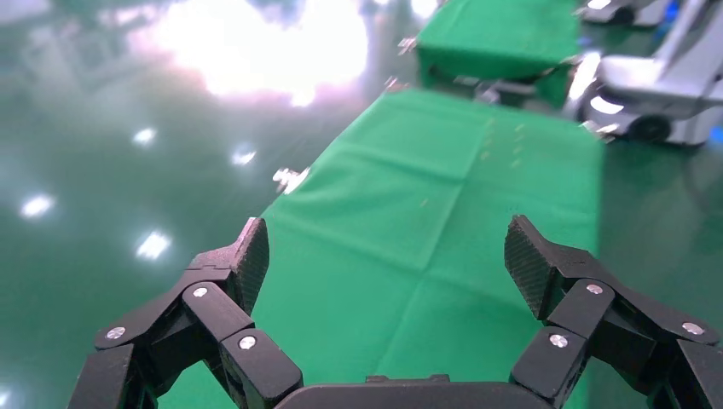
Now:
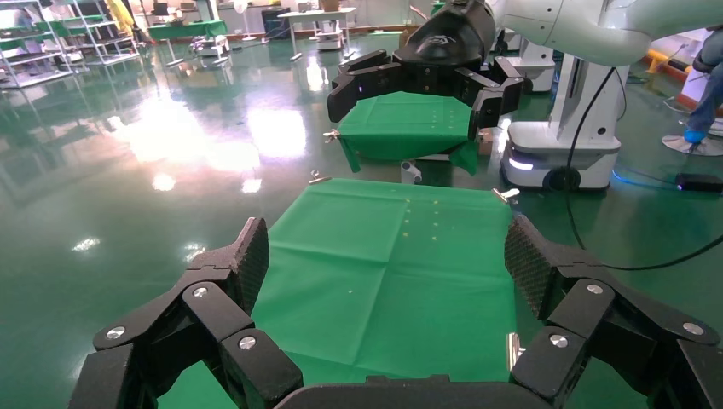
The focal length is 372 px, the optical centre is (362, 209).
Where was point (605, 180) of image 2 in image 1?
[703, 136]
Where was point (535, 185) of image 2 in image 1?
[619, 131]
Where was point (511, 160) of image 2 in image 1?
[593, 101]
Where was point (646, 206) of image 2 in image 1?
out of view
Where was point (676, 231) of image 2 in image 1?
out of view
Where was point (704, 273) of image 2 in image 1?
out of view
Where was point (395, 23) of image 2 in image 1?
out of view
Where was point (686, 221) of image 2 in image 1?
out of view
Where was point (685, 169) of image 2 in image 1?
out of view
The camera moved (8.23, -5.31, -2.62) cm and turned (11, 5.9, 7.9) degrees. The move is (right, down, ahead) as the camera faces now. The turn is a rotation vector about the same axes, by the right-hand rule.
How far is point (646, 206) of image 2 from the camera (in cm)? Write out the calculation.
Match in image 1: out of view, so can't triangulate
Depth by eye ~ 228.4 cm
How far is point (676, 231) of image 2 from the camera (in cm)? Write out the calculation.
Match in image 1: out of view, so can't triangulate
Depth by eye ~ 207.6 cm
